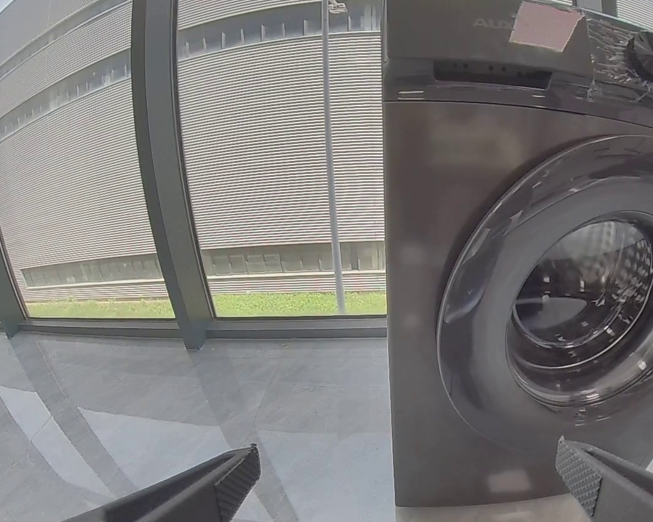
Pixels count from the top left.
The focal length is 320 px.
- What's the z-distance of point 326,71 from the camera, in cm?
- 96.8 centimeters
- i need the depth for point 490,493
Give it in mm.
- 457 millimeters
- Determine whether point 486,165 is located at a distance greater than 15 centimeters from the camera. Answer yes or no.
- Yes
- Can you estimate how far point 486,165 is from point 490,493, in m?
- 0.597 meters
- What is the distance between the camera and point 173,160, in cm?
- 111.2 centimeters
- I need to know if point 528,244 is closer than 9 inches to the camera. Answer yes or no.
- No
